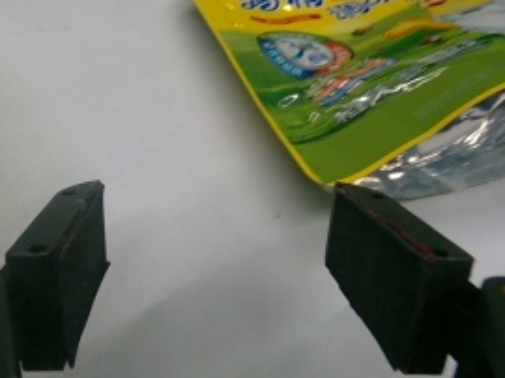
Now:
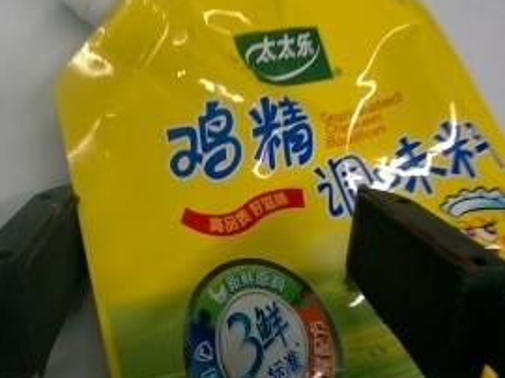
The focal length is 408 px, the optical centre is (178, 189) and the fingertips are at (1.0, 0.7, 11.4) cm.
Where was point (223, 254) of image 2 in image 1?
[275, 28]
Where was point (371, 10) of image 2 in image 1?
out of view
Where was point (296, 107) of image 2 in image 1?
out of view
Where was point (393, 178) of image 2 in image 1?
[376, 0]
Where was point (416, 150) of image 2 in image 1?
out of view
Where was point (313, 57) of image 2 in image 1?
out of view
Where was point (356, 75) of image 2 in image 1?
out of view
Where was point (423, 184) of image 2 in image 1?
out of view
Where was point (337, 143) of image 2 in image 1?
out of view
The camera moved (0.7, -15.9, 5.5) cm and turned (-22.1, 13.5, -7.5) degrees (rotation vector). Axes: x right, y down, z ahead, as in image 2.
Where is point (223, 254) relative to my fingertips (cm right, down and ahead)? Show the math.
In image 1: (275, 28)
Lens distortion: small
Corrected for the turn = (275, 28) rotated by (22.1, -13.5, 7.5) degrees = (225, -175)
Parallax in y = -175 - 254 = -429 px
Pixels from centre = -175 - 189 = -364 px
Depth = (focal length * move down - pixels from centre * move ahead) / parallax = (408 * (-15.9) - (-364) * 5.5) / (-429) = (-6487.2 - (-2002)) / (-429) = -4485.2 / (-429) = 10.5 cm
Right of the camera = (x - centre x) * depth / focal length = (223 - 178) * 10.5 / 408 = 1.2 cm
Down from the camera = (y - centre y) * depth / focal length = (254 - 189) * 10.5 / 408 = 1.7 cm
From the fingertips = (right, down, depth) - fingertips = (1.2, 1.7, 10.5) - (1.0, 0.7, 11.4) = (0.2, 1.0, -0.9) cm
Between the fingers? yes
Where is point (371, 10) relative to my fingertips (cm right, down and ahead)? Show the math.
In image 1: out of view, so can't triangulate
Depth: about 14.7 cm
Right of the camera = (x - centre x) * depth / focal length = (371 - 178) * 14.7 / 408 = 7.0 cm
Down from the camera = (y - centre y) * depth / focal length = (10 - 189) * 14.7 / 408 = -6.4 cm
From the fingertips = (right, down, depth) - fingertips = (7.0, -6.4, 14.7) - (1.0, 0.7, 11.4) = (6.0, -7.1, 3.3) cm
Between the fingers? no
